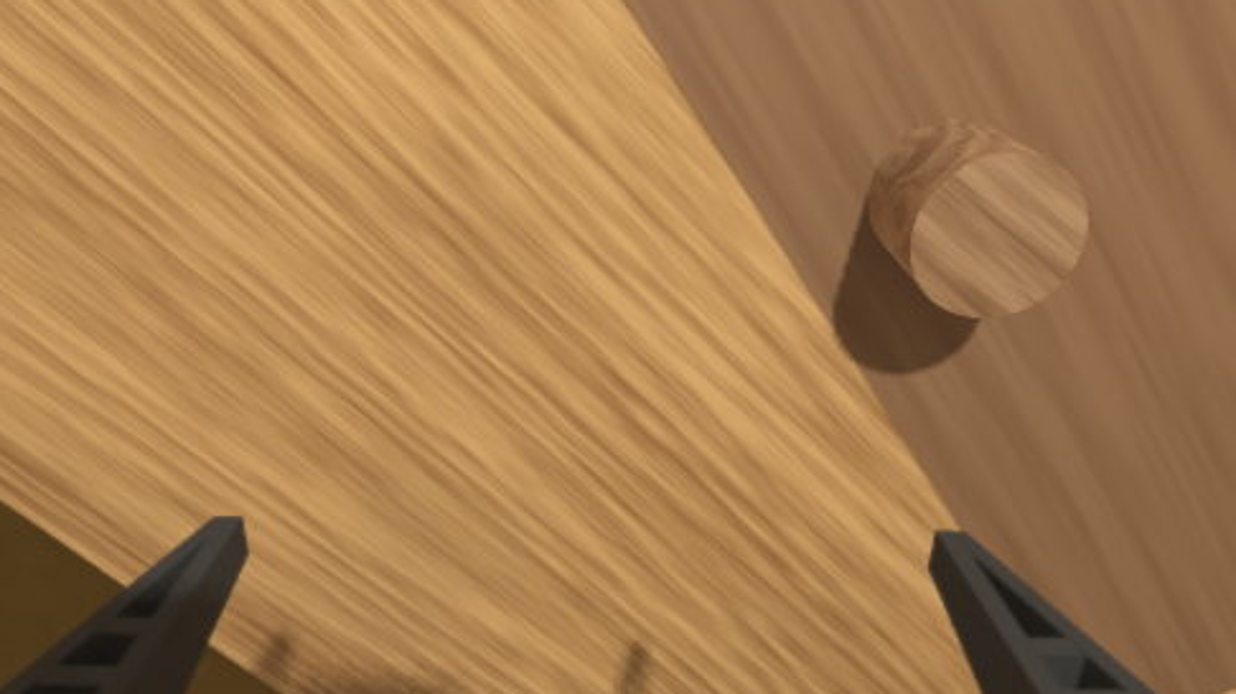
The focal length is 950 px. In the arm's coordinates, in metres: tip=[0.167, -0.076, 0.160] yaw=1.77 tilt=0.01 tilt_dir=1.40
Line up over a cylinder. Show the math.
Cylinder: at (977, 217)
Going straight down, the gripper lands at: (587, 226)
Error right in the picture ~ 0.076 m
Error up in the picture ~ 0.012 m
Picture right, in the arm's axes = (cos(yaw), sin(yaw)) = (cos(1.77), sin(1.77)) = (-0.198, 0.980)
Picture up, in the arm's axes = (-sin(yaw), cos(yaw)) = (-0.980, -0.198)
Move = error right * picture right + error up * picture up = 0.076 * (-0.198, 0.980) + 0.012 * (-0.980, -0.198) = (-0.027, 0.072) m
Goal = tip + move = (0.167, -0.076) + (-0.027, 0.072) = (0.140, -0.004) m
Length of the move = sqrt((-0.027)**2 + 0.072**2) = 0.077 m
Already lined up (within 0.02 m)? 0.077 >= 0.02, so no
